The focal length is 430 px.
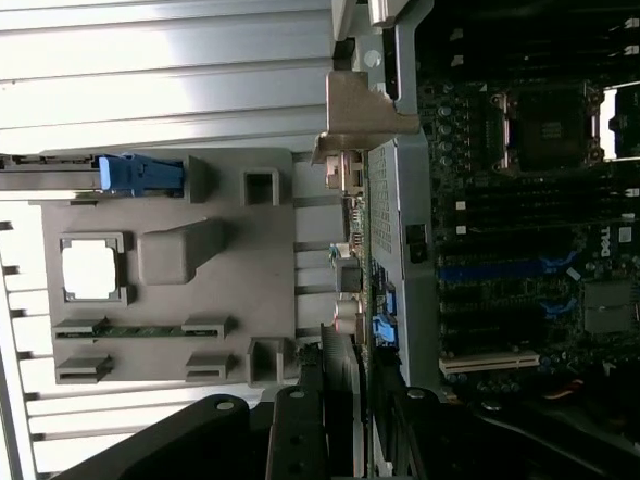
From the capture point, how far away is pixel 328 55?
36.6cm

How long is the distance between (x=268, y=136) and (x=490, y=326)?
0.26m

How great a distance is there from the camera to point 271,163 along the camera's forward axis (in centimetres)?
37.2

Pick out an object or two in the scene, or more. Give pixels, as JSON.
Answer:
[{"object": "gpu", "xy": [346, 390]}]

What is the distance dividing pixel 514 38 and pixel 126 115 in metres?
0.33

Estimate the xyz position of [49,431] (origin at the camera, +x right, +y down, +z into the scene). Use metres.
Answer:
(-0.257, 0.182, 0.404)

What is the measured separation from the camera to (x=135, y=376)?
1.279 feet

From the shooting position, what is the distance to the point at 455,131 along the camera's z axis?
356mm

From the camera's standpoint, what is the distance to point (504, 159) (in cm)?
35.9

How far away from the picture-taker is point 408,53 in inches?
8.69

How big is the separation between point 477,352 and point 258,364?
194 mm

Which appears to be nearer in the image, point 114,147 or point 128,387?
point 114,147

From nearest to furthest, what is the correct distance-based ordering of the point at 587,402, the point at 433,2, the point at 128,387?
1. the point at 433,2
2. the point at 587,402
3. the point at 128,387

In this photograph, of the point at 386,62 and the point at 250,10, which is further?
the point at 250,10

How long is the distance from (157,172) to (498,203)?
0.27m

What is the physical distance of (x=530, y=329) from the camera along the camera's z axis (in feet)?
1.24

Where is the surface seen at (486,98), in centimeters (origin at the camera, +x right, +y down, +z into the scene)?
(13.9, -11.8, 35.3)

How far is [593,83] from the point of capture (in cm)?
35.3
